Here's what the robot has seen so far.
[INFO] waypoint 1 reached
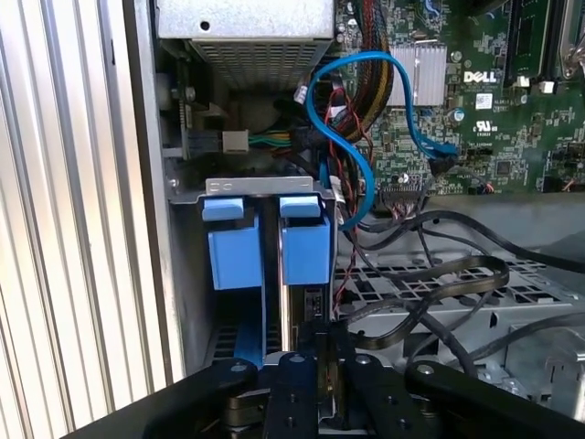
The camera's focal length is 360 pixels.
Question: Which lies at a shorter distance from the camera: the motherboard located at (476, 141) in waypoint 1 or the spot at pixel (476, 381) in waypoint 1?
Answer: The spot at pixel (476, 381) in waypoint 1.

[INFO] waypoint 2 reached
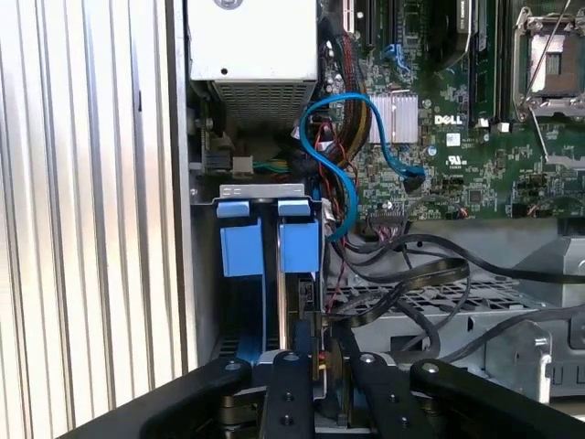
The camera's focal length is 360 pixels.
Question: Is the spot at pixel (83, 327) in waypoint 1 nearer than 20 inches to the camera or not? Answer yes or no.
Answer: Yes.

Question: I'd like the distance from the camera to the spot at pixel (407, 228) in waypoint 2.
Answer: 13.7 inches.

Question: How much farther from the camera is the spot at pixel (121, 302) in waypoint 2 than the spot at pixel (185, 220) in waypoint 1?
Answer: 7.0 inches.

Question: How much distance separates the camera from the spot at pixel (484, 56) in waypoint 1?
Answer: 10.9 inches.

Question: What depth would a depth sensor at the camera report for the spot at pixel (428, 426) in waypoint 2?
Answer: 3.0 inches.

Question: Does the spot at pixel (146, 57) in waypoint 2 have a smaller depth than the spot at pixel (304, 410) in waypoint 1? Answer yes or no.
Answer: No.

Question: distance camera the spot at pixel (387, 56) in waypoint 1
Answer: 6.6 inches.

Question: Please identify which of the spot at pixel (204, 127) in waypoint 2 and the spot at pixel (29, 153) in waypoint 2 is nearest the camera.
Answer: The spot at pixel (204, 127) in waypoint 2.

